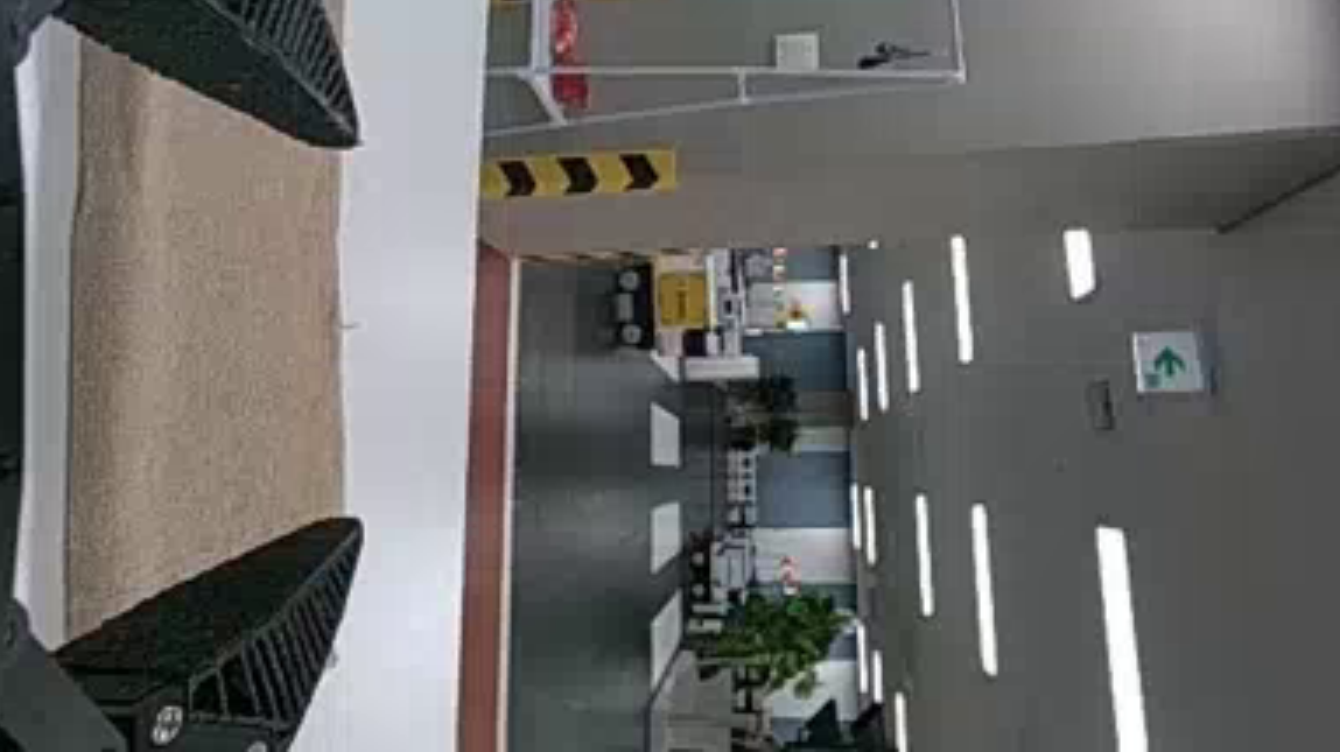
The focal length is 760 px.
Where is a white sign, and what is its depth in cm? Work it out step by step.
Location: (1163, 351)
Edge pixels: (1135, 363), (1201, 363)
Size in the image = 1201 - 1135 = 66 px
Physical size ≈ 23.3 cm
Distance = focal length * physical size / size in the image = 760 * 23.3 / 66 = 268.3 cm
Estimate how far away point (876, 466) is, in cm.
967.8
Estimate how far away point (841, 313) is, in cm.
1025.6
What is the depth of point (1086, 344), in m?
3.949
